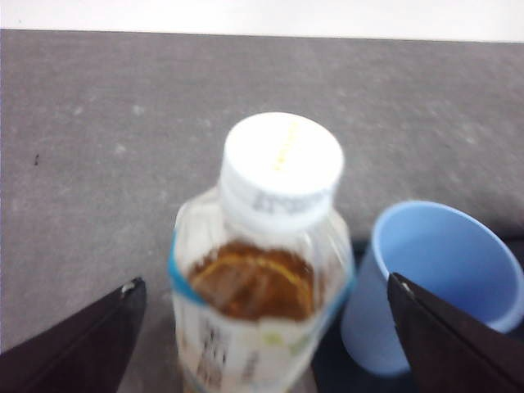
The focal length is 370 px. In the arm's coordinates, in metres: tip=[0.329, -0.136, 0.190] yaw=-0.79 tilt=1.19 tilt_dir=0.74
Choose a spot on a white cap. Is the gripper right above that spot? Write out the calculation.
White cap: at (282, 160)
Spot straight below the gripper: (271, 286)
Error right in the image: about -0.001 m
Error up in the image: about 0.011 m
Image right, in the arm's axes = (cos(yaw), sin(yaw)) = (cos(-0.79), sin(-0.79)) = (0.704, -0.710)
Image up, in the arm's axes = (-sin(yaw), cos(yaw)) = (0.710, 0.704)
Move = error right * image right + error up * image up = -0.001 * (0.704, -0.710) + 0.011 * (0.710, 0.704) = (0.007, 0.008) m
New position = tip + move = (0.329, -0.136) + (0.007, 0.008) = (0.336, -0.128) m
Distance to move = sqrt(0.007^2 + 0.008^2) = 0.011 m
Lined up (within 0.02 m)? 0.011 < 0.02, so yes
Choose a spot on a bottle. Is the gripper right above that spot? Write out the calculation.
Bottle: at (262, 278)
Spot straight below the gripper: (271, 286)
Error right in the image: about -0.003 m
Error up in the image: about -0.003 m
Image right, in the arm's axes = (cos(yaw), sin(yaw)) = (cos(-0.79), sin(-0.79)) = (0.704, -0.710)
Image up, in the arm's axes = (-sin(yaw), cos(yaw)) = (0.710, 0.704)
Move = error right * image right + error up * image up = -0.003 * (0.704, -0.710) + (-0.003) * (0.710, 0.704) = (-0.004, 0.000) m
New position = tip + move = (0.329, -0.136) + (-0.004, 0.000) = (0.325, -0.136) m
Distance to move = sqrt((-0.004)^2 + 0.000^2) = 0.004 m
Lined up (within 0.02 m)? 0.004 < 0.02, so yes
